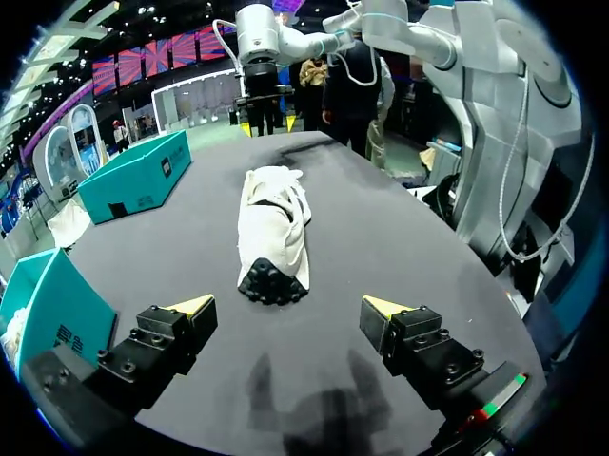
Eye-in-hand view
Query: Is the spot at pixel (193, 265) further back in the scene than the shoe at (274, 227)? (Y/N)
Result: Y
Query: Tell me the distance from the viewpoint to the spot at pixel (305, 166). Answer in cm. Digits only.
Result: 58
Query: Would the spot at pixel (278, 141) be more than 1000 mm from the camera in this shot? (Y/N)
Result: N
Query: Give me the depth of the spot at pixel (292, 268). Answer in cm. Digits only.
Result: 21
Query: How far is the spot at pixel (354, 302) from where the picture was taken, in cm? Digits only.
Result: 23
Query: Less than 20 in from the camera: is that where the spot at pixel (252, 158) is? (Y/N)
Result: N
